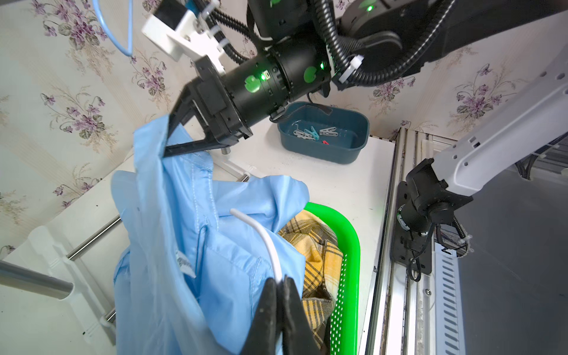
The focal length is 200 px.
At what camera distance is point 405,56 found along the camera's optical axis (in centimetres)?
16.5

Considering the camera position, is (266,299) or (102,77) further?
(102,77)

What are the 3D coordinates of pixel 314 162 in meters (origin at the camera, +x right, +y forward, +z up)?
(0.096, 0.559, 0.033)

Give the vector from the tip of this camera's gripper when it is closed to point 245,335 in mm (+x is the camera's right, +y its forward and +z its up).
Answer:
(-22, 28, -42)

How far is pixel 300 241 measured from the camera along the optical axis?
0.33 m

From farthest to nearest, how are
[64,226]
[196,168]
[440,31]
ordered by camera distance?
1. [64,226]
2. [196,168]
3. [440,31]

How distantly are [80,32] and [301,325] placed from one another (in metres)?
0.71

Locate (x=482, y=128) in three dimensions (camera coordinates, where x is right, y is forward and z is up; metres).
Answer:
(0.271, 0.267, 0.059)

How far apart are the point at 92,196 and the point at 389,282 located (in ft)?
2.34

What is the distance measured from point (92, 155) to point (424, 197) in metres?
0.78

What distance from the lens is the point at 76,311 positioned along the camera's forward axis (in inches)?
12.67

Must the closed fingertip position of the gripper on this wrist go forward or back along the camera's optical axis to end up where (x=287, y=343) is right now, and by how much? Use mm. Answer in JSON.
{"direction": "back", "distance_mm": 35}

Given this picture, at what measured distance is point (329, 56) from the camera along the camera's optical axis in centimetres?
18.5

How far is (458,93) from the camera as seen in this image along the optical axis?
1.716ft

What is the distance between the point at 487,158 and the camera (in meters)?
0.26

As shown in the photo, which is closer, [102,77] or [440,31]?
[440,31]

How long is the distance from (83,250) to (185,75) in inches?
22.96

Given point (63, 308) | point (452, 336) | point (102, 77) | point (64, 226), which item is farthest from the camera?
point (102, 77)

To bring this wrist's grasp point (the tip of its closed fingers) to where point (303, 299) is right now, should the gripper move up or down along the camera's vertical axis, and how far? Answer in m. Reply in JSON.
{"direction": "down", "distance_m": 0.111}

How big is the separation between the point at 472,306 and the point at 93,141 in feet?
2.97

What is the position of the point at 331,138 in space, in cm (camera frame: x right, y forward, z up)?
(15.7, 61.5, 10.5)

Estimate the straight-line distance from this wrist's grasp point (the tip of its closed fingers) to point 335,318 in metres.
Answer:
0.25

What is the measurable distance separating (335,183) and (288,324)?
1.541ft

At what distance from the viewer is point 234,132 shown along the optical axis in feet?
0.60

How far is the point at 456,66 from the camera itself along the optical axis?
48.8 centimetres

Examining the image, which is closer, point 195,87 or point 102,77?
point 195,87

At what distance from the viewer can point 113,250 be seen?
0.42 m
